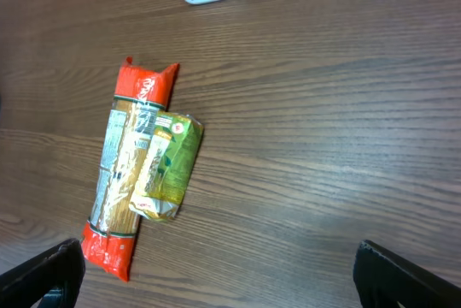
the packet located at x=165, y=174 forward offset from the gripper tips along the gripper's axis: 23 cm
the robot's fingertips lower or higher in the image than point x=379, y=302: higher
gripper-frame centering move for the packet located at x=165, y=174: left by 7 cm, then down by 10 cm
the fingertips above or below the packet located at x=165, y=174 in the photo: below
